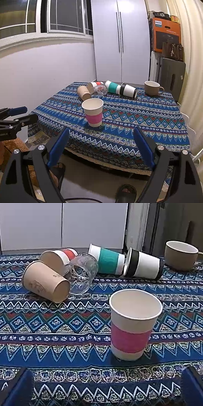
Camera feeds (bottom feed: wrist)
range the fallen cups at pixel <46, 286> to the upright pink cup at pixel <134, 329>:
21.1cm
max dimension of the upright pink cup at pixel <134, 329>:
10.8cm
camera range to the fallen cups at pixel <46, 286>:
41.7cm
